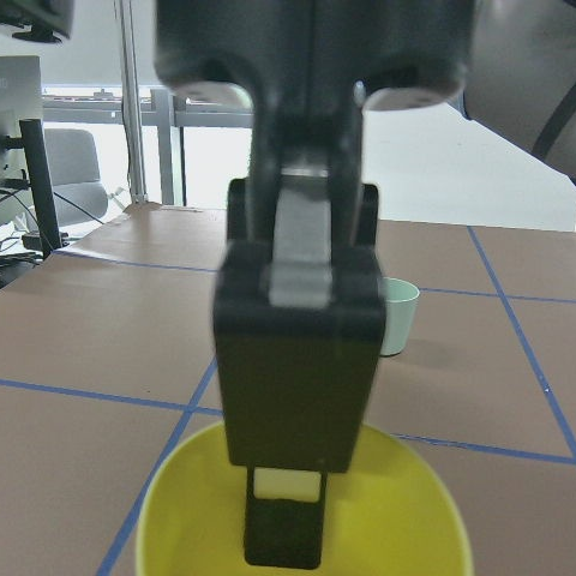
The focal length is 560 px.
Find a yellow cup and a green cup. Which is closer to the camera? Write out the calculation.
Yellow cup: pixel (181, 528), depth: about 20.6 cm
Green cup: pixel (401, 294), depth: about 74.2 cm
Compare the depths: 20.6 < 74.2
Closer: yellow cup
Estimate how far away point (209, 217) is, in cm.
128.6
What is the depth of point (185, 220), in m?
1.273
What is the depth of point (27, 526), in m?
0.466
